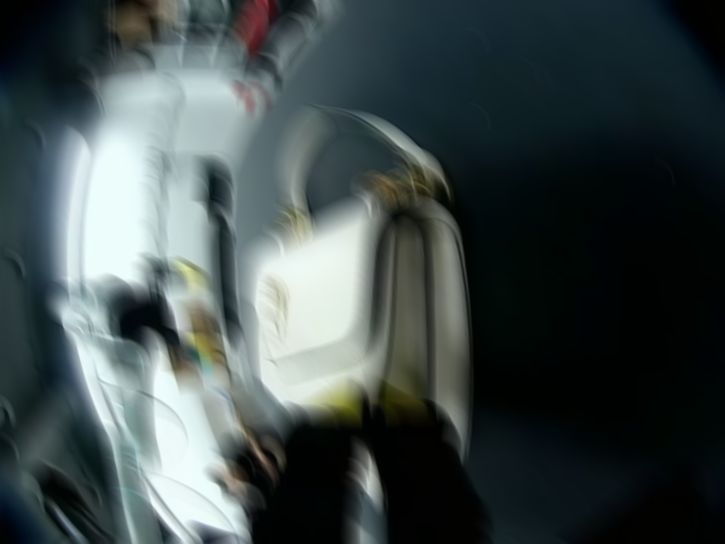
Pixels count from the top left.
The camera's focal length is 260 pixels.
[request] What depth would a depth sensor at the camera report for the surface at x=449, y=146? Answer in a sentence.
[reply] From the viewpoint of this photo, the surface at x=449, y=146 is 11.7 centimetres away.
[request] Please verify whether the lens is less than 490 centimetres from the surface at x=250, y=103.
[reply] Yes.
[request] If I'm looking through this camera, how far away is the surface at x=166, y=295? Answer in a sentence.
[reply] In camera coordinates, the surface at x=166, y=295 has a depth of 209.0 centimetres.
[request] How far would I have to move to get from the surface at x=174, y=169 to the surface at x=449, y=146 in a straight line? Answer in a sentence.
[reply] The actual distance between the surface at x=174, y=169 and the surface at x=449, y=146 is close to 222.5 centimetres.
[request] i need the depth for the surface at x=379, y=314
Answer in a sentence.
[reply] By my estimate, the surface at x=379, y=314 is 9.9 centimetres from the camera.
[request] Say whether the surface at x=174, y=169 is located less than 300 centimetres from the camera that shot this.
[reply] Yes.
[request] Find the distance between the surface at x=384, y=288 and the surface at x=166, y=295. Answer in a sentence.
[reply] The straight-line distance between the surface at x=384, y=288 and the surface at x=166, y=295 is 279.3 centimetres.
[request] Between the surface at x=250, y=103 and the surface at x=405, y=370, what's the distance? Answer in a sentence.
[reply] Going straight from the surface at x=250, y=103 to the surface at x=405, y=370 covers 375.8 centimetres.
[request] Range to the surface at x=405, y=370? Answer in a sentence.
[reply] In this image, the depth of the surface at x=405, y=370 is roughly 11.2 centimetres.
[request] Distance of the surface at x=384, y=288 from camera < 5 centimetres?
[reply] No.
